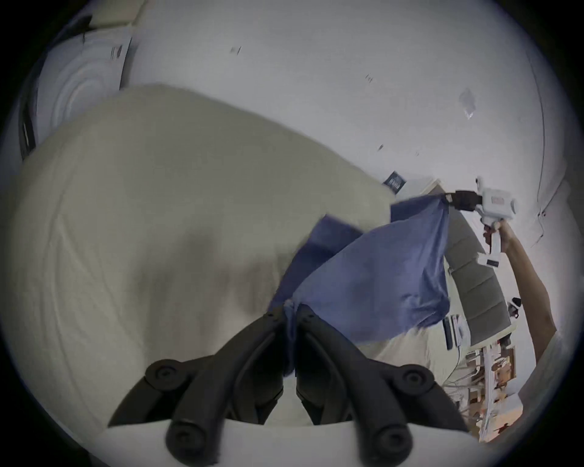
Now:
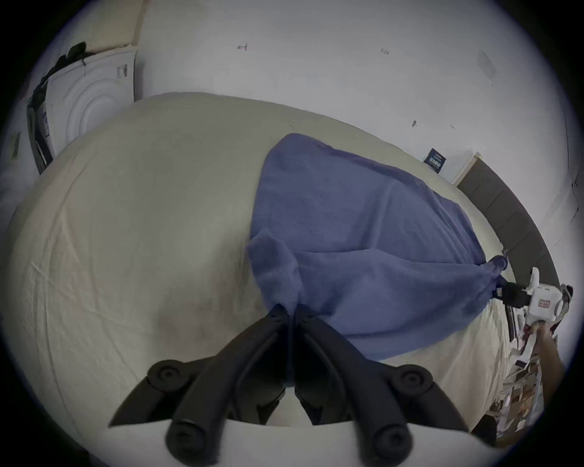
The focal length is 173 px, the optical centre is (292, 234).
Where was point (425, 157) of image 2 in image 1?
[385, 179]
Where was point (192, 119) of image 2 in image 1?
[178, 128]
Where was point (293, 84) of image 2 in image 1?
[275, 97]
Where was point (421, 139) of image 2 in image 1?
[384, 162]
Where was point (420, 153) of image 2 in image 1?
[381, 175]
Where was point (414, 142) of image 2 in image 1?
[376, 164]
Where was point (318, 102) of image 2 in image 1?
[294, 117]
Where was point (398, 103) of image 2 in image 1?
[369, 128]
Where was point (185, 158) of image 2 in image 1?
[176, 179]
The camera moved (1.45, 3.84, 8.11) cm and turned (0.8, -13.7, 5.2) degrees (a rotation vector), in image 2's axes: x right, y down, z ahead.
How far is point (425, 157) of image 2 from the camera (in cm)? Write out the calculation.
Same point in image 1: (385, 179)
Lens distortion: too large to triangulate
Estimated depth ≈ 82.8 cm
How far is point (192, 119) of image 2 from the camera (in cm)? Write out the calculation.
Same point in image 1: (178, 128)
Lens distortion: too large to triangulate
Estimated depth ≈ 32.2 cm
